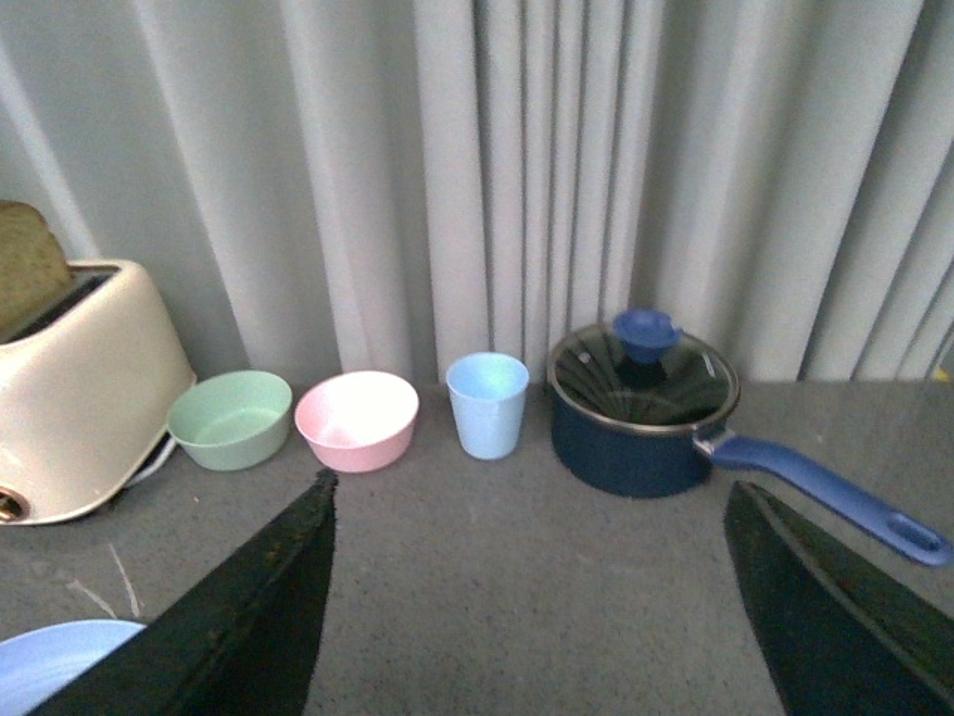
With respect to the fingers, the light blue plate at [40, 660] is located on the left.
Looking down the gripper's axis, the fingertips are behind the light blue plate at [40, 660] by 15.9 cm.
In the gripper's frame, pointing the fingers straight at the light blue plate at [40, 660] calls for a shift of 29.3 cm left and 28.9 cm down.
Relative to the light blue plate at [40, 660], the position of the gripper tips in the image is higher.
